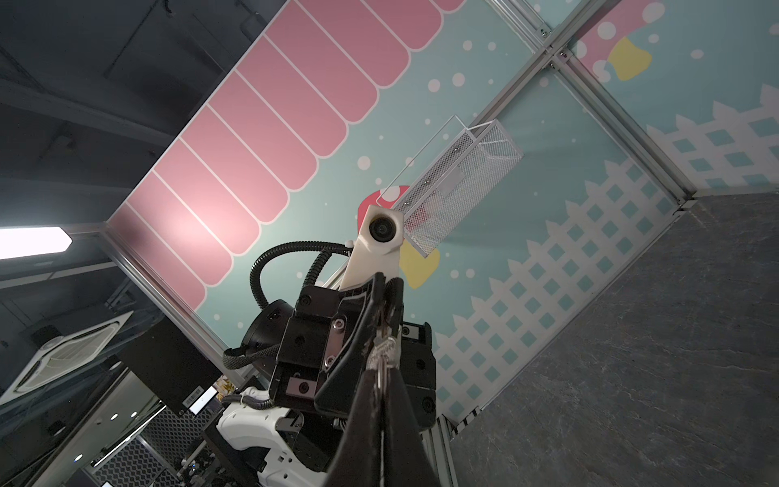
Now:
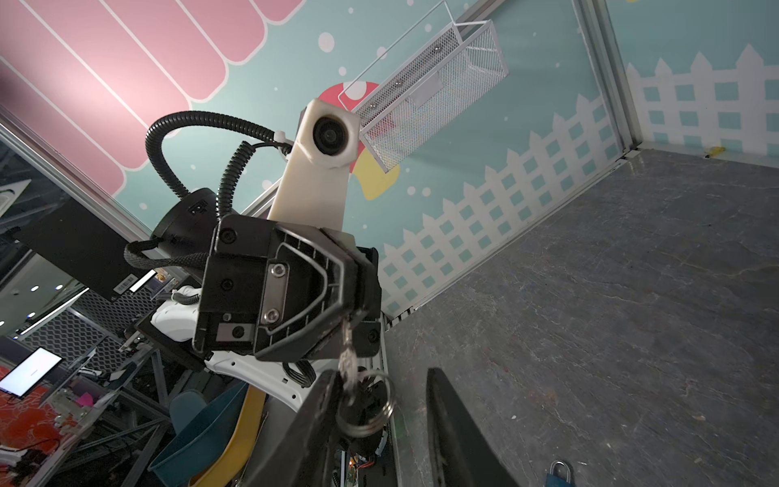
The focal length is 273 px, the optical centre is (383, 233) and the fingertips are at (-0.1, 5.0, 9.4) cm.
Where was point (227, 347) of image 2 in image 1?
[293, 401]
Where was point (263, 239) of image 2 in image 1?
[329, 303]
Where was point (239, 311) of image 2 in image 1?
[306, 364]
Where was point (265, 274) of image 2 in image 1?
[329, 332]
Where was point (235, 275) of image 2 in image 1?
[306, 334]
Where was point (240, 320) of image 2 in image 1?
[306, 376]
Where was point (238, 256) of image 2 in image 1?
[310, 317]
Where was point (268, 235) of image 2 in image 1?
[333, 300]
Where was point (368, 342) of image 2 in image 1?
[423, 411]
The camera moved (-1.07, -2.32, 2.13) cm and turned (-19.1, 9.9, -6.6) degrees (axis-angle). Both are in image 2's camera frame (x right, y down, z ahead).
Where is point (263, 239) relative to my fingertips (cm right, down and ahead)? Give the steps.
In image 1: (329, 303)
Lens distortion: small, but non-square pixels can throw off triangulation
Depth by eye ~ 14.7 cm
Right of the camera = (x - centre x) * depth / focal length = (263 - 383) * 14.7 / 273 = -6.5 cm
Down from the camera = (y - centre y) * depth / focal length = (239 - 233) * 14.7 / 273 = 0.3 cm
From the fingertips = (right, down, depth) - fingertips = (-6.5, 0.3, 14.7) - (-0.1, 5.0, 9.4) = (-6.4, -4.7, 5.3) cm
Between the fingers? no
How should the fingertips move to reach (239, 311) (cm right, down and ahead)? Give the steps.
In image 1: (306, 364)
Lens distortion: small, but non-square pixels can throw off triangulation
Depth by eye ~ 14.8 cm
Right of the camera ~ -7.8 cm
Down from the camera ~ 4.0 cm
From the fingertips = (right, down, depth) - fingertips = (-7.8, 4.0, 14.8) - (-0.1, 5.0, 9.4) = (-7.7, -1.0, 5.4) cm
Between the fingers? no
